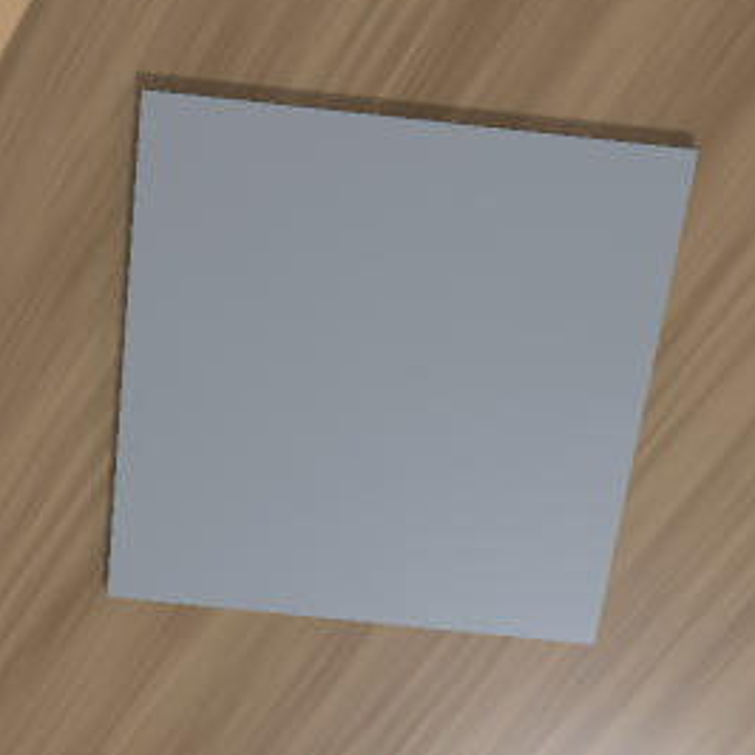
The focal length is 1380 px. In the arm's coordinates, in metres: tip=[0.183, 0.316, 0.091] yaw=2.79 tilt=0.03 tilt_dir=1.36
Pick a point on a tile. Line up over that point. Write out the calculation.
Tile: pixel (384, 364)
Spot straight below the gripper: (338, 356)
Offset right in the picture: about 0.009 m
Offset up in the picture: about -0.002 m
Picture right, in the arm's axes = (cos(yaw), sin(yaw)) = (cos(2.79), sin(2.79)) = (-0.939, 0.344)
Picture up, in the arm's axes = (-sin(yaw), cos(yaw)) = (-0.344, -0.939)
Move = offset right * picture right + offset up * picture up = 0.009 * (-0.939, 0.344) + (-0.002) * (-0.344, -0.939) = (-0.008, 0.005) m
Target = tip + move = (0.183, 0.316) + (-0.008, 0.005) = (0.175, 0.321) m
Length of the move = sqrt((-0.008)^2 + 0.005^2) = 0.009 m
Lined up before moving (within 0.02 m)? 0.009 < 0.02, so yes
